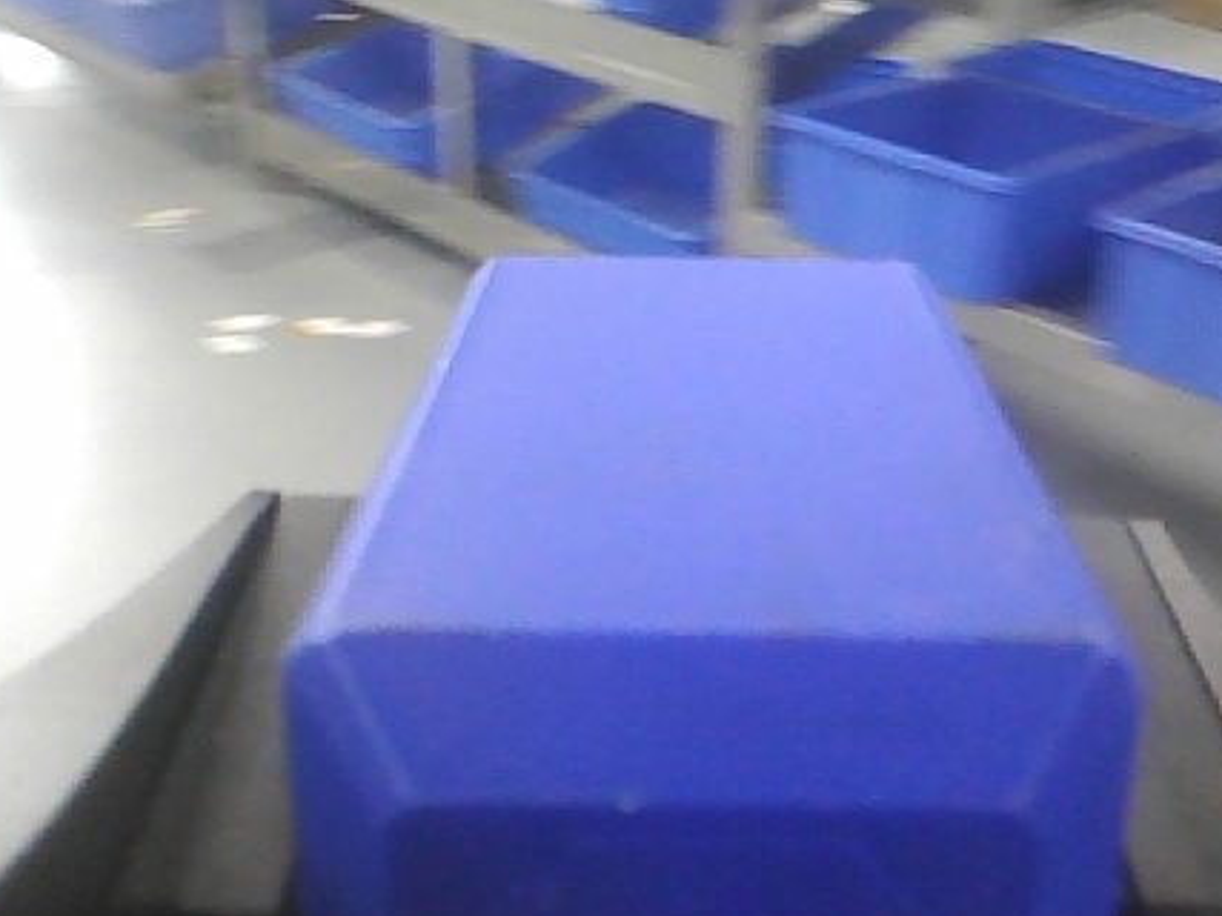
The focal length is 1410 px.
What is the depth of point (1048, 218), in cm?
173.5
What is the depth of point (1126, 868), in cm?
7.7
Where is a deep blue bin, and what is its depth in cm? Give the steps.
Position in the image: (739, 682)
Edge pixels: (293, 654), (1128, 654)
Size in the image = 1128 − 293 = 835 px
Real size ≈ 4.3 cm
Distance from the camera = focal length × real size / size in the image = 1410 × 4.3 / 835 = 7.3 cm
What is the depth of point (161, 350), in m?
2.527
